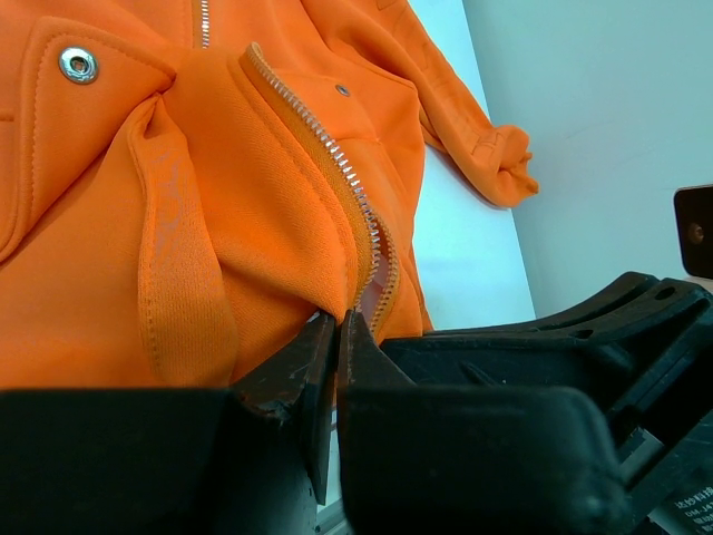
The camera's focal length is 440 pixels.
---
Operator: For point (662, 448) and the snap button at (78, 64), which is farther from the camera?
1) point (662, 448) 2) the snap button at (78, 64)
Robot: 2) the snap button at (78, 64)
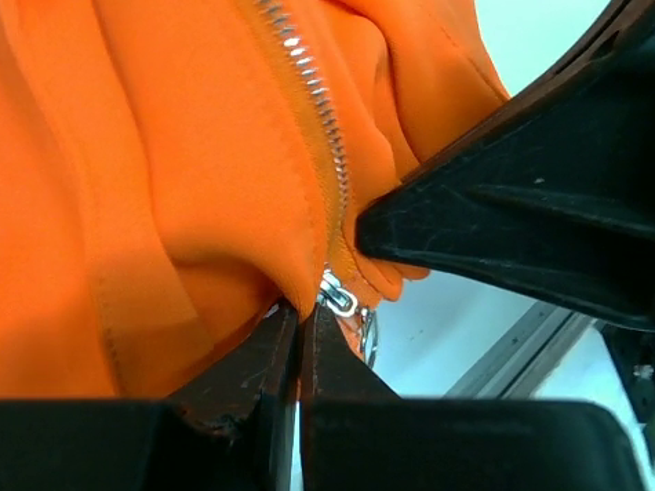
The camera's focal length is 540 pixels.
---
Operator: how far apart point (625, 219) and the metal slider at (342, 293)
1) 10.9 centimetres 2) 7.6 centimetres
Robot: 2) 7.6 centimetres
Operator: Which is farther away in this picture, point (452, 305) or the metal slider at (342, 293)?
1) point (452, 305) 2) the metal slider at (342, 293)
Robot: 1) point (452, 305)
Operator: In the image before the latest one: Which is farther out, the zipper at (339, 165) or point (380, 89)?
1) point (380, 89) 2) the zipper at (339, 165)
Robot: 1) point (380, 89)
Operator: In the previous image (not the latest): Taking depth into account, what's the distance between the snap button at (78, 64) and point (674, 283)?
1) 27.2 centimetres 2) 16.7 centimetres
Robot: 1) 27.2 centimetres
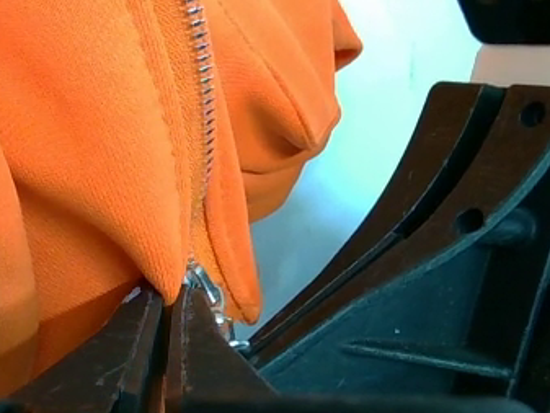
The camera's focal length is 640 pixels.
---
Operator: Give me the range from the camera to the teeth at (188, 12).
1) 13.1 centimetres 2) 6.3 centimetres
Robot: 1) 13.1 centimetres
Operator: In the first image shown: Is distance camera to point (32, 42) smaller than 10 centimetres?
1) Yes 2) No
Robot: 2) No
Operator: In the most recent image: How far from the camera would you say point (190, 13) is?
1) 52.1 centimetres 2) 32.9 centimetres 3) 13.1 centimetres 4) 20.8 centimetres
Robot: 3) 13.1 centimetres
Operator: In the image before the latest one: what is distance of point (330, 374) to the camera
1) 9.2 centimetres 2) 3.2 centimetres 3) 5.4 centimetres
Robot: 1) 9.2 centimetres
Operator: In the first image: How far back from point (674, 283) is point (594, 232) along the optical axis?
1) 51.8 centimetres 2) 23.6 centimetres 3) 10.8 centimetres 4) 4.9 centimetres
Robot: 1) 51.8 centimetres
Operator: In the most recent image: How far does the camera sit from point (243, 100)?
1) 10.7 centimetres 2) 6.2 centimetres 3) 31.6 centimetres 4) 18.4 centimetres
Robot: 4) 18.4 centimetres
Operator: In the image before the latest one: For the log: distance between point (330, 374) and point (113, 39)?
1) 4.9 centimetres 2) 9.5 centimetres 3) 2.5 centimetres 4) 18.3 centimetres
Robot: 2) 9.5 centimetres
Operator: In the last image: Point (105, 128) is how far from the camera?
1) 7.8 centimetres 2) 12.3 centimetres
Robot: 2) 12.3 centimetres
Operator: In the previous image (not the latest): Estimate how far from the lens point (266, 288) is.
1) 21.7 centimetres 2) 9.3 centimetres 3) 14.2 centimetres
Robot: 3) 14.2 centimetres
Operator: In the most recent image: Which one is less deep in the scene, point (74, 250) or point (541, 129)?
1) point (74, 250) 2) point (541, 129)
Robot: 1) point (74, 250)
